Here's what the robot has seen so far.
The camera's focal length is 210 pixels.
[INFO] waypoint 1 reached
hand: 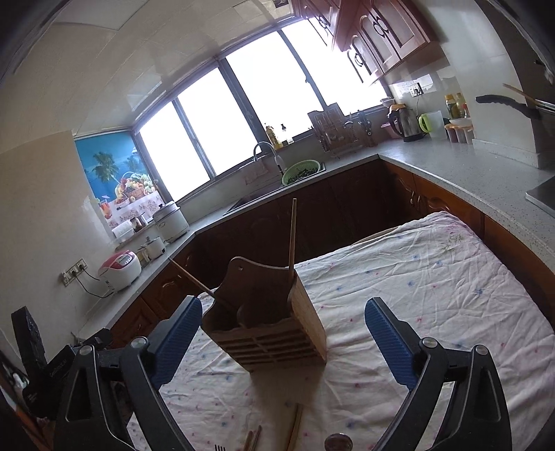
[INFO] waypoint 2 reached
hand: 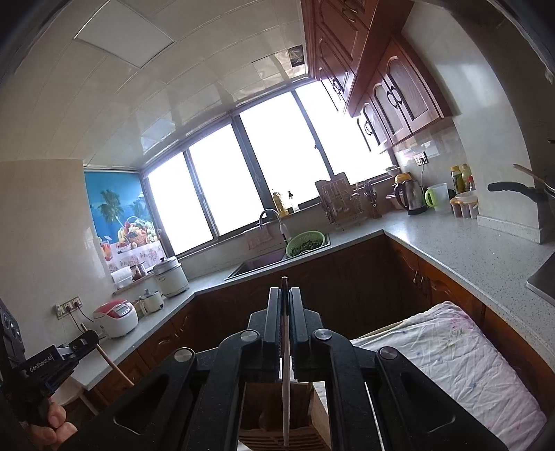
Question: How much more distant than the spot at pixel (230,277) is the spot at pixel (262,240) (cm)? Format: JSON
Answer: {"result_cm": 33.9}

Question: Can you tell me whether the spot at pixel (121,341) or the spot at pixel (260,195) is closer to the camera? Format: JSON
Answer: {"result": "spot at pixel (121,341)"}

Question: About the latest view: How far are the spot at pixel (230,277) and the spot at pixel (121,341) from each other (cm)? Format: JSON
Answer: {"result_cm": 95.2}

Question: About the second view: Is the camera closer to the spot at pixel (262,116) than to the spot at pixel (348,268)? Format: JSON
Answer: {"result": false}

